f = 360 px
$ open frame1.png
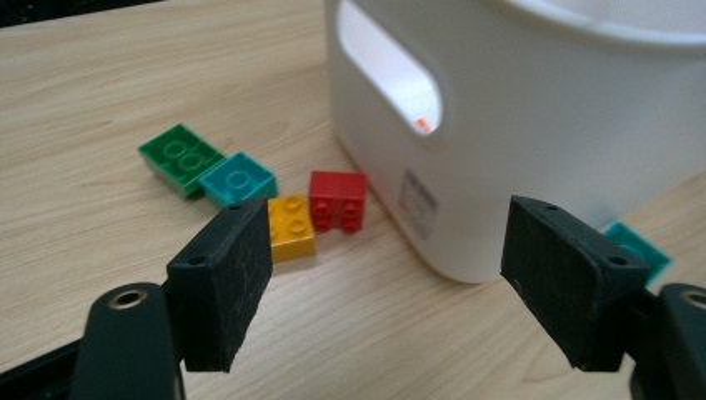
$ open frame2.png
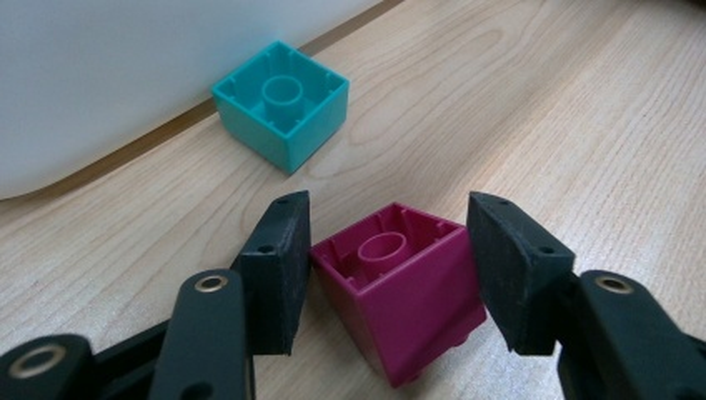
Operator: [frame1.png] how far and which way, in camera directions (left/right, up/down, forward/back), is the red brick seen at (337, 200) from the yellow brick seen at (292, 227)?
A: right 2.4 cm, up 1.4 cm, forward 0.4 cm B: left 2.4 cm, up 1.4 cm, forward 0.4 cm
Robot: A: right 2.4 cm, up 1.4 cm, forward 0.4 cm
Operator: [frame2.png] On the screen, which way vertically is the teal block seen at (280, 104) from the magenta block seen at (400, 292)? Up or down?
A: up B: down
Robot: A: up
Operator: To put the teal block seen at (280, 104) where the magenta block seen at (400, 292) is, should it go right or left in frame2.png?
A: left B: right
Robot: B: right
